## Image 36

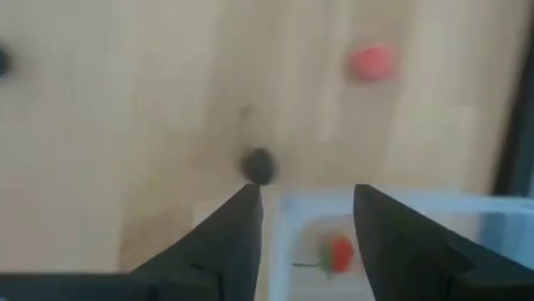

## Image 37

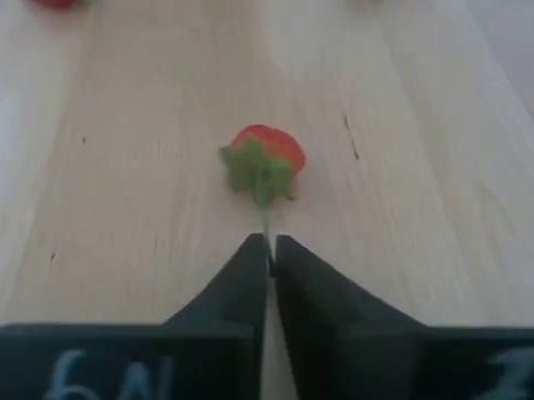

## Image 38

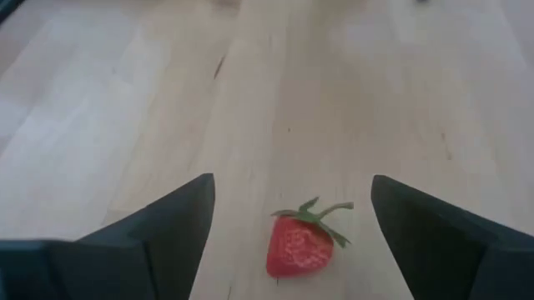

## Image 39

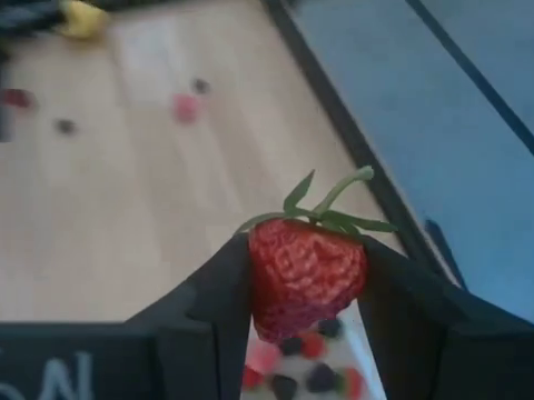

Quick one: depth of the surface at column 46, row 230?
Approx. 36.4 centimetres.

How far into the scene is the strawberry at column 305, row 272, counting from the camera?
Approx. 8.7 centimetres.

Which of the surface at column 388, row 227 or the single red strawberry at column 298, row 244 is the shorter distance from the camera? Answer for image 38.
The surface at column 388, row 227.

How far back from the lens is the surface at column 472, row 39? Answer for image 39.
Approx. 173.4 centimetres.

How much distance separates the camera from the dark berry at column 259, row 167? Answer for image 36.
Approx. 24.3 centimetres.

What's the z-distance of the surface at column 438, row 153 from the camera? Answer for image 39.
Approx. 145.2 centimetres.

